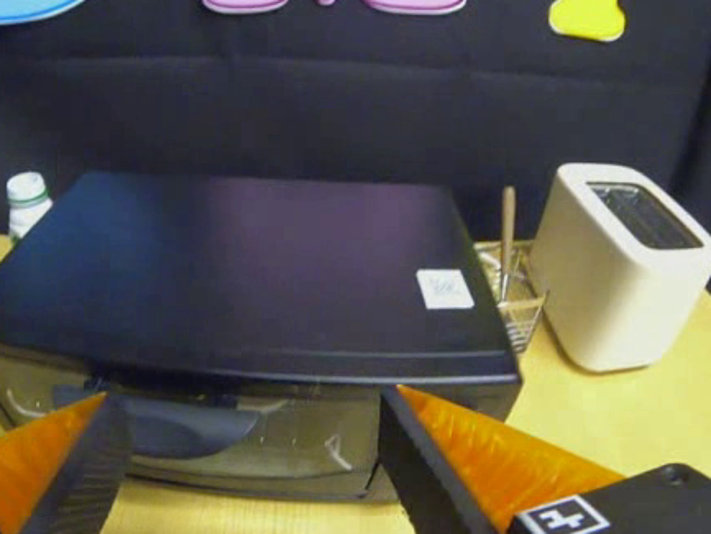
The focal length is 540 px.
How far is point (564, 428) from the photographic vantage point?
0.445 metres

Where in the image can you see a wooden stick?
[508,214]

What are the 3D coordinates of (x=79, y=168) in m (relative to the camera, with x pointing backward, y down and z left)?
(-0.741, -0.167, 0.425)

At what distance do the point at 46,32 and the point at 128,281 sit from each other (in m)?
0.570

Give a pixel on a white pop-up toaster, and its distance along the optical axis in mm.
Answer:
(623, 260), 426 mm

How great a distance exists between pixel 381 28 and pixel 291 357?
2.068ft

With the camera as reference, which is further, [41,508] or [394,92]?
[394,92]

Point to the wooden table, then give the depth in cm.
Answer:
(670, 408), 45.4 cm

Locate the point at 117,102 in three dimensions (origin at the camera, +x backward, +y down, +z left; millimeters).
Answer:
(-694, -270, 345)

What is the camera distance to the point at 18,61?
24.17 inches

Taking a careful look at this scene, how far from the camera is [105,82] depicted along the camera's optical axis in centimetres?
67.1

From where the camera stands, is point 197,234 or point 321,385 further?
point 197,234

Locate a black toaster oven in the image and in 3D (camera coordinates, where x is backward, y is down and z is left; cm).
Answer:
[242,276], at (-32.2, 0.8, 6.8)

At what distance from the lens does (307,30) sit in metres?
0.691

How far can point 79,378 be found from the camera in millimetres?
260

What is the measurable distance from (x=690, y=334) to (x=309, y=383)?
1.680ft

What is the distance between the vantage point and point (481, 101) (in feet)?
2.683

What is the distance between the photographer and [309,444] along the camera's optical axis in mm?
302

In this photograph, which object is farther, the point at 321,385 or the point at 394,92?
the point at 394,92

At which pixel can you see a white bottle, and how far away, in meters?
(27,201), 0.448 meters

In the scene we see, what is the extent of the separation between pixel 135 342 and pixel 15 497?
0.183m

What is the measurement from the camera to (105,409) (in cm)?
13.9
